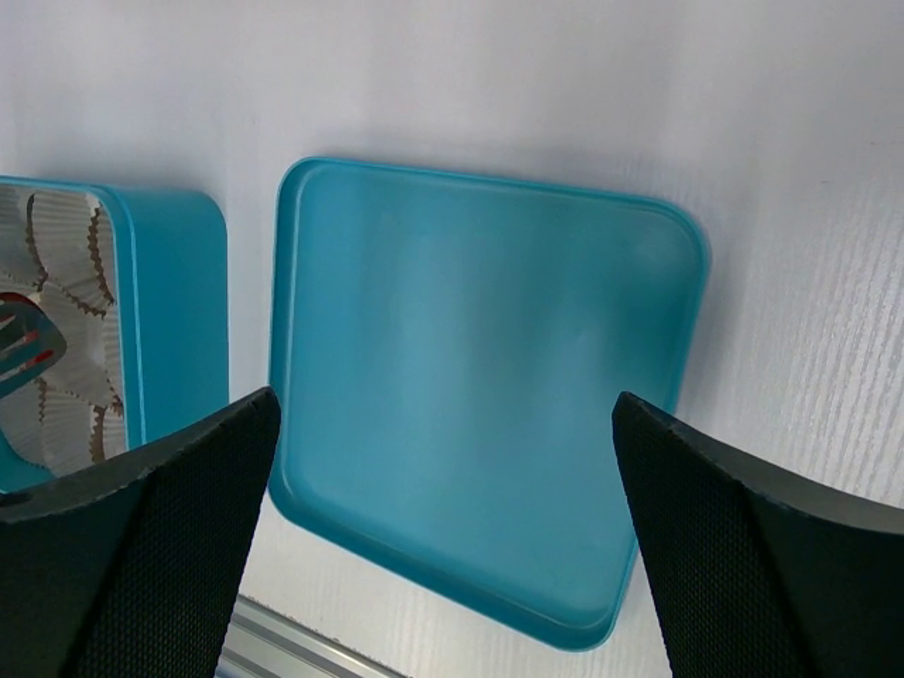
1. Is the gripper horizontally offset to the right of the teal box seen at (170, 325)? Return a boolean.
true
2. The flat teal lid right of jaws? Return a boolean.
true
